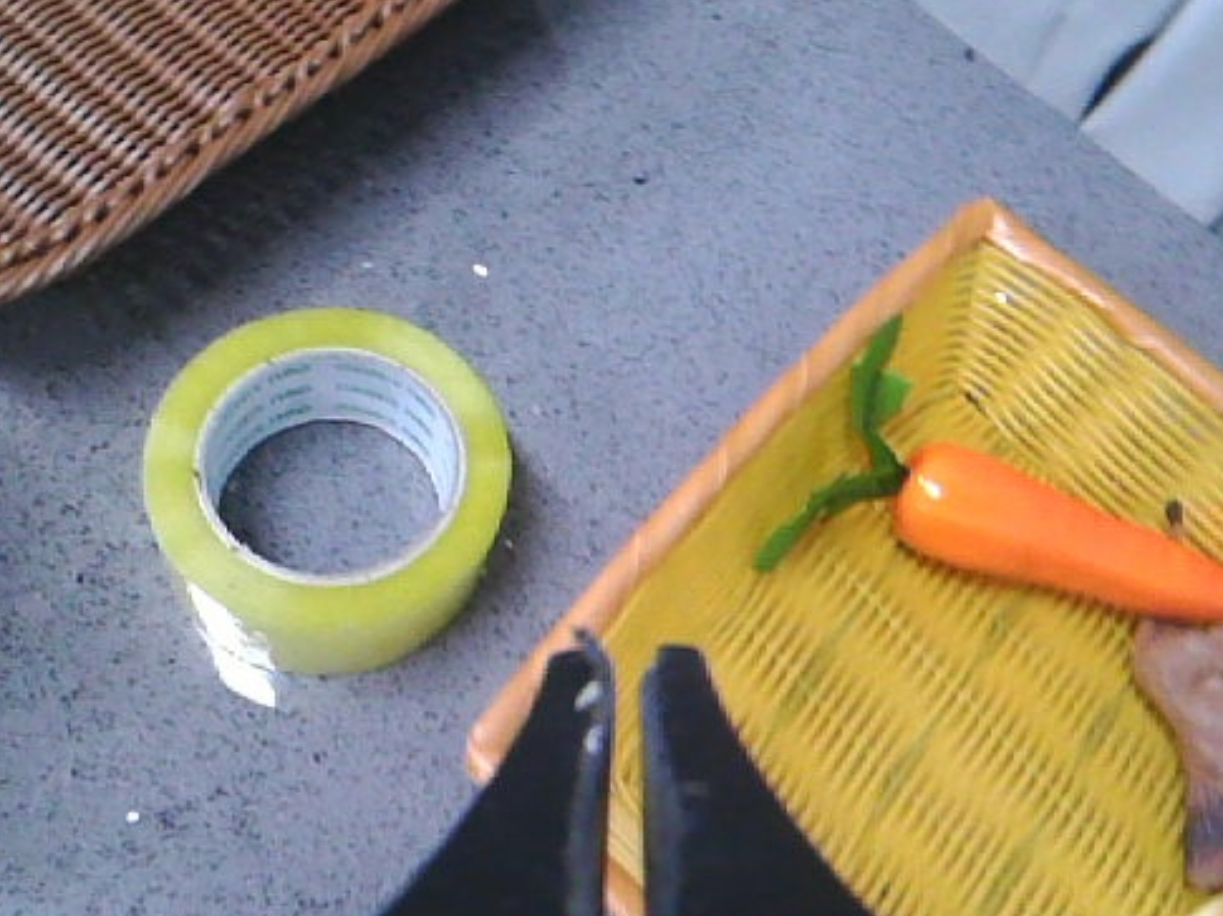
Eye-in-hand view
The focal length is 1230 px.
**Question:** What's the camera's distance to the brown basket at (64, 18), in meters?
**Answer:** 0.478m

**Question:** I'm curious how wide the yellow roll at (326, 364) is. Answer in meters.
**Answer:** 0.107m

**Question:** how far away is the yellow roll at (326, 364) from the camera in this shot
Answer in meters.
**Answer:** 0.402m

